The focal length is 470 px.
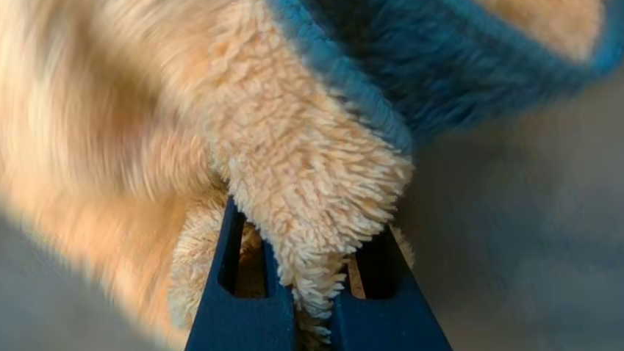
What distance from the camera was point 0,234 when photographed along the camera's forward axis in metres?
0.217

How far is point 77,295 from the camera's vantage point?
0.228 m

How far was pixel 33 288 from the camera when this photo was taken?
23.5cm

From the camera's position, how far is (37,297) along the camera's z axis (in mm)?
239

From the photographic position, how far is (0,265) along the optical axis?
9.07 inches
